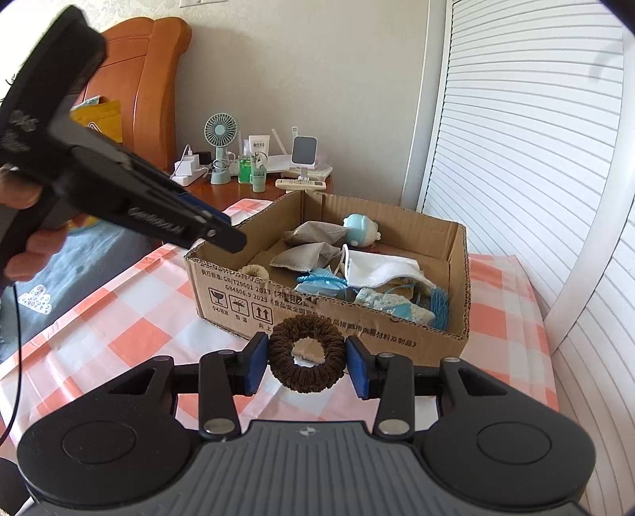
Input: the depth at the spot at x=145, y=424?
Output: 2.0 inches
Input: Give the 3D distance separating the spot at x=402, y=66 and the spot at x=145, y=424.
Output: 42.1 inches
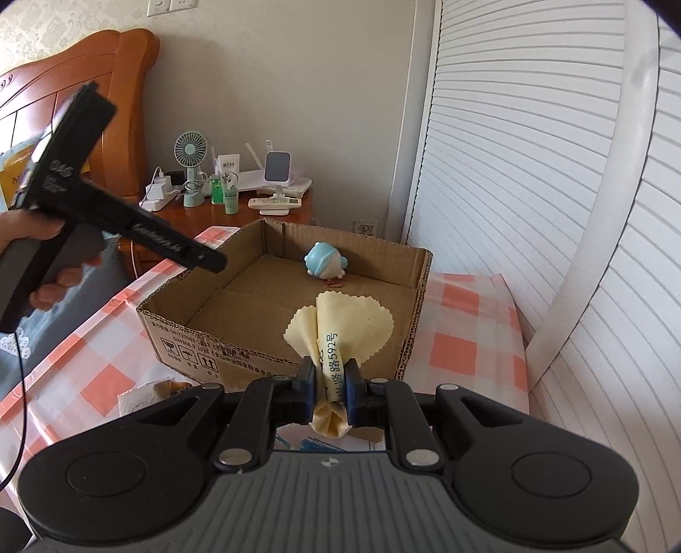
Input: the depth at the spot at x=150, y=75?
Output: 28.4 inches
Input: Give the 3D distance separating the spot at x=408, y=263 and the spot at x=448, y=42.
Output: 27.3 inches
